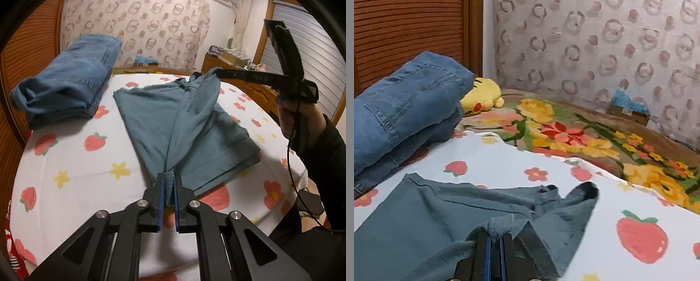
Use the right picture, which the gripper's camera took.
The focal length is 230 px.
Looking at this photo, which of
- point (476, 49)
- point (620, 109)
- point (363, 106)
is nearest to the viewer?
point (363, 106)

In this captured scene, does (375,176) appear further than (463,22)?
No

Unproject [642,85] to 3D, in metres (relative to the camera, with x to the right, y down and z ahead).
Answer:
(0.931, -0.478, 1.735)

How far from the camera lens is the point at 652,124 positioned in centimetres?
175.1

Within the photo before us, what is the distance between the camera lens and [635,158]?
0.981 metres

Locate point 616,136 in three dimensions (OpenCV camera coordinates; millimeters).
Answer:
(443, -34, 1130)

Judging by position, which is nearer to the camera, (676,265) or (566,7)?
(676,265)

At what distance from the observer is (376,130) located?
265 mm

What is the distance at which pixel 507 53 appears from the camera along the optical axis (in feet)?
6.948

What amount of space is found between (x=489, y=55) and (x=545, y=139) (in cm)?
151.3

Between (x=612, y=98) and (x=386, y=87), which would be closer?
(x=386, y=87)

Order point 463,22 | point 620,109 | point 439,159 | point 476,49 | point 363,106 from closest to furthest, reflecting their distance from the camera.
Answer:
point 363,106, point 439,159, point 463,22, point 476,49, point 620,109

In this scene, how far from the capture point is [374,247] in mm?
195

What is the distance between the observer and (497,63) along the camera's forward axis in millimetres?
2203

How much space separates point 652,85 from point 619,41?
413 millimetres

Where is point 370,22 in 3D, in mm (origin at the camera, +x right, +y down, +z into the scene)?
(-507, -451, 633)

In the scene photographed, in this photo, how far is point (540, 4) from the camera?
71.10 inches

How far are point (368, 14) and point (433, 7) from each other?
1.108 ft

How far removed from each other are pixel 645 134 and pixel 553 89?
1.037m

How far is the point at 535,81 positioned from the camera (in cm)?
212.2

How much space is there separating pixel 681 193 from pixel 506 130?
77.4cm

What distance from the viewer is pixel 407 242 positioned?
0.688 feet

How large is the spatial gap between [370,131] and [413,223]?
13.3 centimetres
